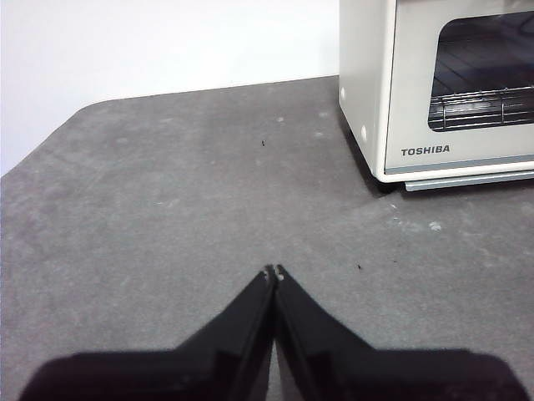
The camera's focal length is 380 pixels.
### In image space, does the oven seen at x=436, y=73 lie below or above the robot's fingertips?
Above.

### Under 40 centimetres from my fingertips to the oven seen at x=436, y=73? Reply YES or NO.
YES.

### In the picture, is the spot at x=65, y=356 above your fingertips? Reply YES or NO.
NO.

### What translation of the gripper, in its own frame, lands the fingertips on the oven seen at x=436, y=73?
12.5 centimetres to the right, 6.1 centimetres up and 20.5 centimetres forward.

